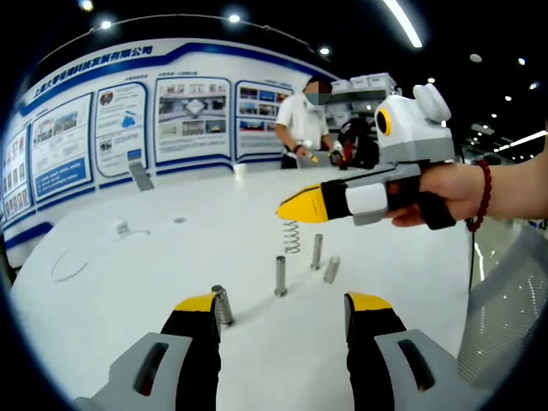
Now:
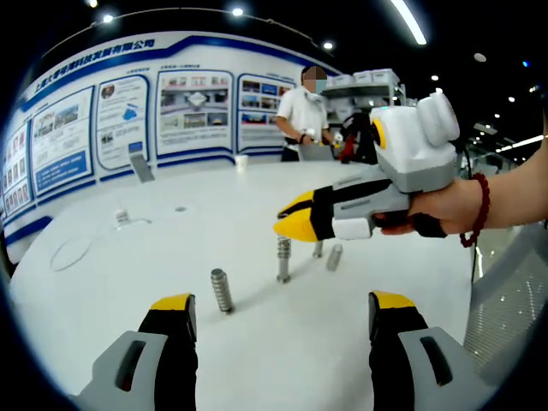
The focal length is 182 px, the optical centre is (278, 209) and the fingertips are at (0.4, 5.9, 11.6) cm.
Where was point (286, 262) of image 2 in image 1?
[283, 276]
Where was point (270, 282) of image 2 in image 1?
[268, 297]
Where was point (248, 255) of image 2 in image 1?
[247, 269]
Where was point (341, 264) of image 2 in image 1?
[338, 276]
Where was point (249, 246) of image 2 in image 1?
[248, 259]
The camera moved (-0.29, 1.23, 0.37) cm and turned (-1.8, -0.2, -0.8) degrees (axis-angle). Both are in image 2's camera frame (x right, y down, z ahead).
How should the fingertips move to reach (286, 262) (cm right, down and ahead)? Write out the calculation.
In image 1: (283, 276)
Lens distortion: small
With the camera's turn undone = (283, 276) rotated by (1.8, 0.2, 0.8) degrees = (283, 270)
Parallax in y = 270 − 262 = 8 px, too small to triangulate
Depth ≈ 20.7 cm
Right of the camera ≈ 0.9 cm
Down from the camera ≈ 6.2 cm
From the fingertips = (right, down, depth) − fingertips = (0.9, 6.2, 20.7) − (0.4, 5.9, 11.6) = (0.5, 0.3, 9.1) cm
Between the fingers? no
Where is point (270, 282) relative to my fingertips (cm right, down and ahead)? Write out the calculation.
In image 1: (268, 297)
Lens distortion: small
With the camera's turn undone = (268, 297) rotated by (1.8, 0.2, 0.8) degrees = (268, 290)
Parallax in y = 290 − 282 = 8 px, too small to triangulate
Depth ≈ 21.8 cm
Right of the camera ≈ -1.1 cm
Down from the camera ≈ 9.3 cm
From the fingertips = (right, down, depth) − fingertips = (-1.1, 9.3, 21.8) − (0.4, 5.9, 11.6) = (-1.5, 3.4, 10.2) cm
Between the fingers? no
